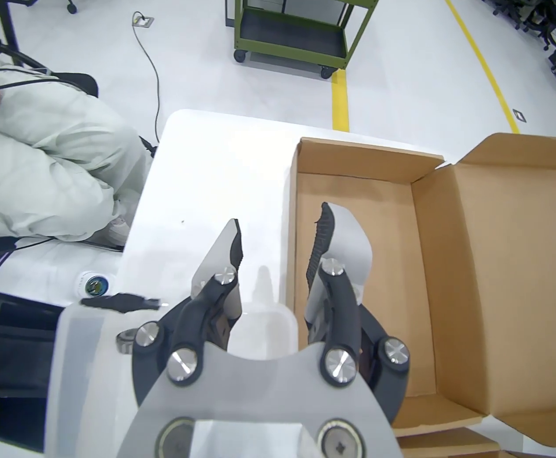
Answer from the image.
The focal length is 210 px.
Operator: Estimate depth: pixel (314,312). Roughly is fine.
Robot: 4 in
Operator: Which is nearer in depth, pixel (256,94) or pixel (114,397)?
Robot: Pixel (114,397)
Operator: For my depth test, please say which of pixel (486,349) and pixel (177,167) is the farther object.
Robot: Pixel (177,167)
Operator: what is distance of pixel (470,264) to the camera
Roughly is fine.
Robot: 10 in
Operator: What distance separates pixel (118,327) from the camera? Roughly is fine.
Robot: 9 in
